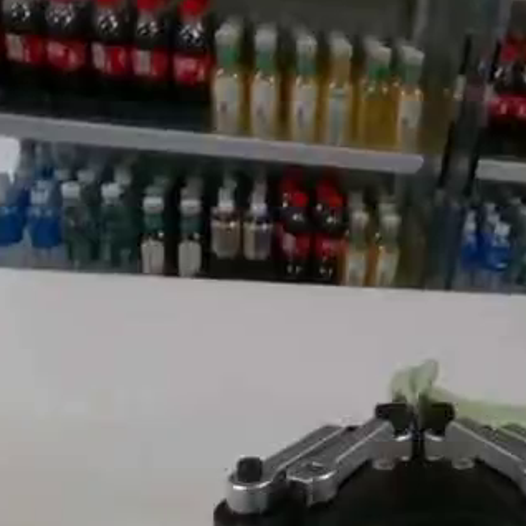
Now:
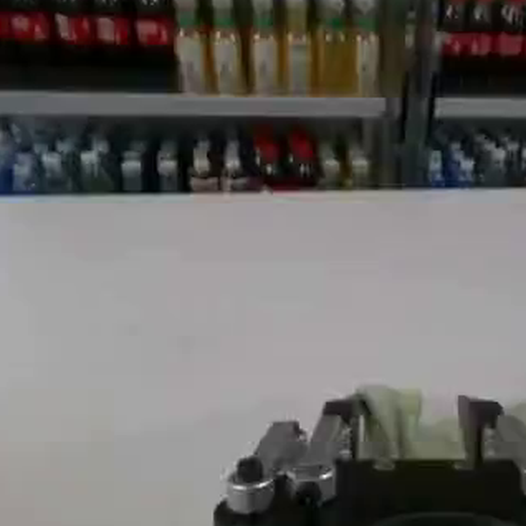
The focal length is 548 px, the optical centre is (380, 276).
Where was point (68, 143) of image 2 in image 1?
[91, 172]
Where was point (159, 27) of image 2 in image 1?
[197, 64]
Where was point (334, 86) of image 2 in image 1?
[373, 139]
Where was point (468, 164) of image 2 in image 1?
[503, 228]
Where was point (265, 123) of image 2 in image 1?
[296, 168]
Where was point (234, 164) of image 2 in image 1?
[259, 208]
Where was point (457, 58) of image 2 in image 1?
[503, 120]
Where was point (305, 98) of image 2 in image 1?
[341, 148]
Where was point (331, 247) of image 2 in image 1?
[378, 367]
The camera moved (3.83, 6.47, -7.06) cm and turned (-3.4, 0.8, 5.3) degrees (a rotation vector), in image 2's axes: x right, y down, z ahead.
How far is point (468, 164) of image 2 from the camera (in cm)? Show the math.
Same point in image 1: (503, 228)
Lens distortion: small
With the camera's turn undone = (503, 228) rotated by (3.4, -0.8, -5.3) degrees = (489, 184)
Disparity in x = 489 − 468 = 21 px
Pixels from centre = 489 − 380 = 109 px
Depth = (focal length × move right − pixels from centre × move ahead) / disparity = (548 × 3.83 − 109 × (-7.06)) / 21 = (2098.84 − (-769.54)) / 21 = 2868.38 / 21 = 136.6 cm
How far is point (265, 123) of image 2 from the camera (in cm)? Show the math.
Same point in image 1: (296, 168)
Lens distortion: small
With the camera's turn undone = (296, 168) rotated by (3.4, -0.8, -5.3) degrees = (276, 142)
Disparity in y = 142 − 123 = 19 px
Pixels from centre = 142 − 276 = -134 px
Depth = (focal length × move down − pixels from centre × move ahead) / disparity = (548 × 6.47 − (-134) × (-7.06)) / 19 = (3545.56 − 946.04) / 19 = 2599.52 / 19 = 136.8 cm
